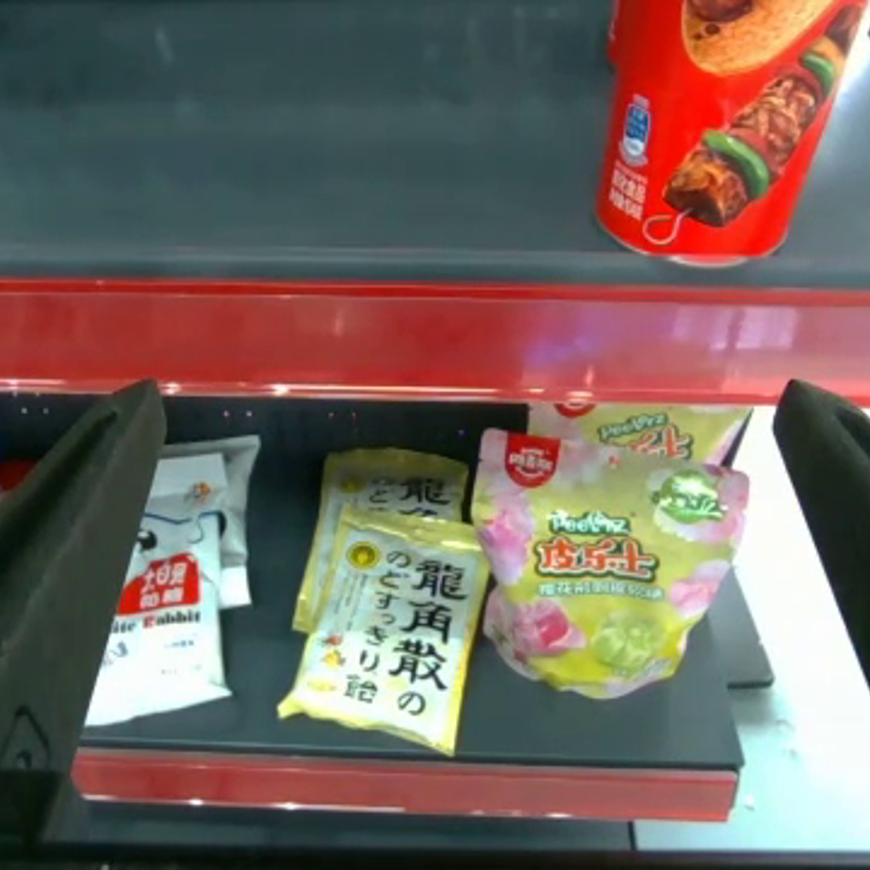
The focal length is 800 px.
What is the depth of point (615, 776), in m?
0.585
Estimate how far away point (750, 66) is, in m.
0.217
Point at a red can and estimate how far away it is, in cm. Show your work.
Position in the image: (726, 93)
Edges: (612, 115), (817, 135)
Span in pixels = sqrt((817 - 612)**2 + (135 - 115)**2) = 206 px
Actual span ~ 6.0 cm
Distance from the camera = focal length * actual span / span in pixels = 800 * 6.0 / 206 = 23.3 cm
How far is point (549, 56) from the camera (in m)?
0.397
